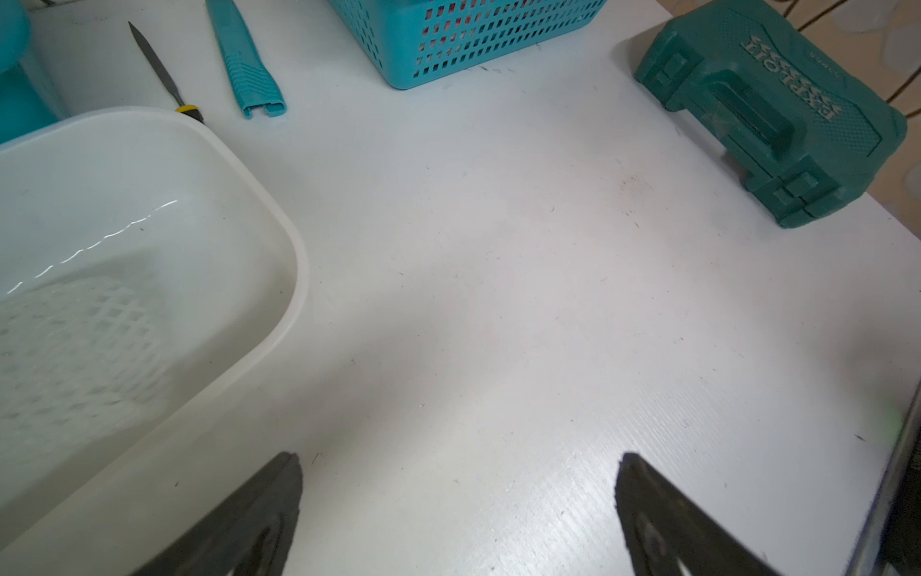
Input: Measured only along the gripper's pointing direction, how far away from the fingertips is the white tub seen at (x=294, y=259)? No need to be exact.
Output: 0.10 metres in the pointing direction.
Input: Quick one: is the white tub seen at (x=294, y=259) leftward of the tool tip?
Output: yes
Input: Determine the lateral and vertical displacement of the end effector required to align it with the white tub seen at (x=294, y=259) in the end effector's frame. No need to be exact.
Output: It's 0.09 metres left and 0.02 metres up.
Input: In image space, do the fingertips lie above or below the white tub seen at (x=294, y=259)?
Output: In the photo, the fingertips are below the white tub seen at (x=294, y=259).
